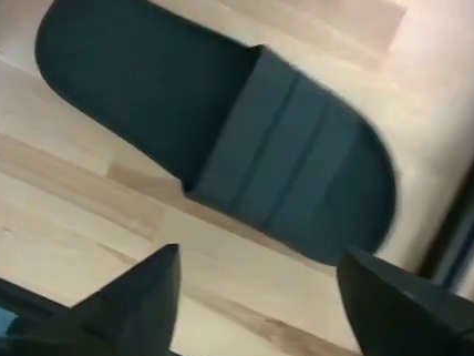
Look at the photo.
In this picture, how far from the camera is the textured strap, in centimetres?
18.1
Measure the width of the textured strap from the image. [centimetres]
6.3
